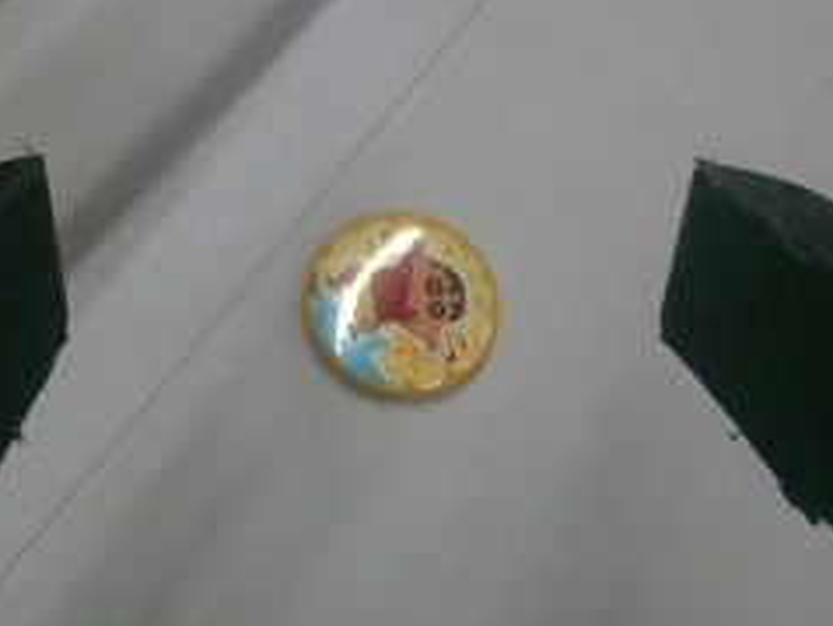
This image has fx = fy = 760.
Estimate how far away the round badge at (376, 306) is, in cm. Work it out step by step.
Physical span ≈ 4.3 cm
Endpoints: (306, 306), (498, 306)
Span in pixels = 498 − 306 = 192 px
Distance = focal length × physical span / span in pixels = 760 × 4.3 / 192 = 17.0 cm
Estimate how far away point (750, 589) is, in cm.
15.6
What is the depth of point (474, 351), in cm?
16.6
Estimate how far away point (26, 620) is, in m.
0.144
